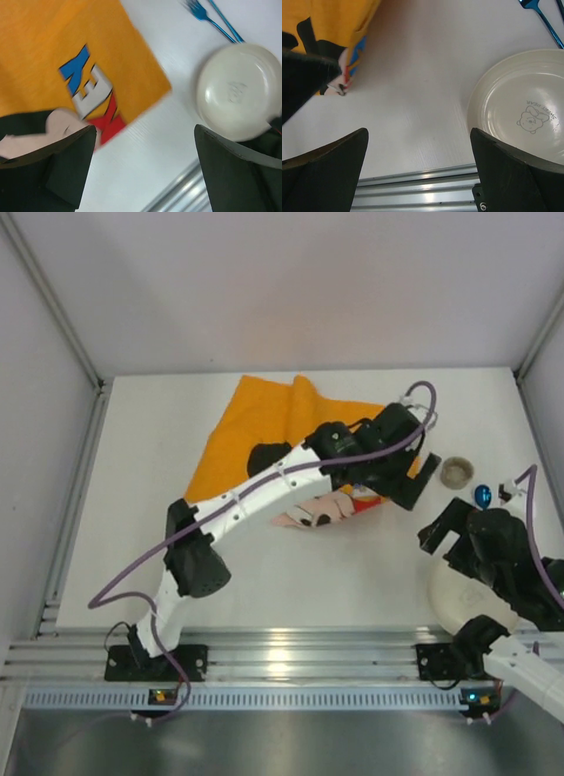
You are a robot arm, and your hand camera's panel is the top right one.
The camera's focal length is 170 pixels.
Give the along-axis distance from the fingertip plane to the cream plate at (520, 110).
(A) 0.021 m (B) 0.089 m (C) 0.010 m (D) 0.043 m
(B) 0.089 m

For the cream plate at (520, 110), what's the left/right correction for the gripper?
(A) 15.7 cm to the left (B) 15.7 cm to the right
(B) 15.7 cm to the right

